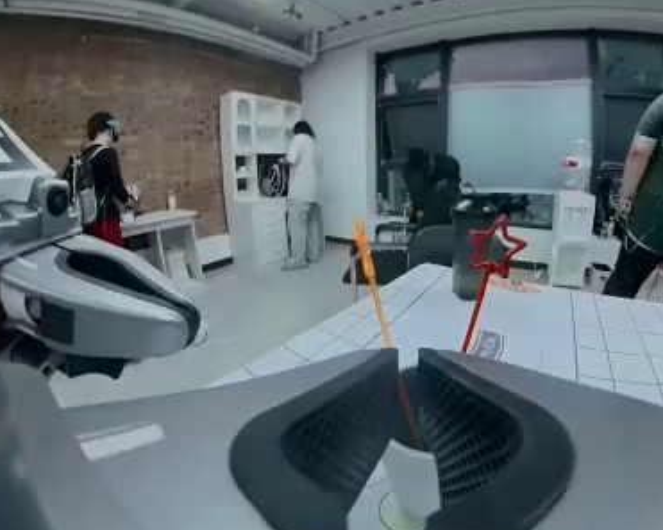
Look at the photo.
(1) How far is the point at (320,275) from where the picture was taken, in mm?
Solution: 2953 millimetres
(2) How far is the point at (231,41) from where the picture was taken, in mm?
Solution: 2484 millimetres
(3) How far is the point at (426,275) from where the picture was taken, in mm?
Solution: 656 millimetres
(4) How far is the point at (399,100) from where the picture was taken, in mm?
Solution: 2933 millimetres
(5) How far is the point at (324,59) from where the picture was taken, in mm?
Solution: 3156 millimetres
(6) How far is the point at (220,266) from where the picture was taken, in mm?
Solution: 3422 millimetres
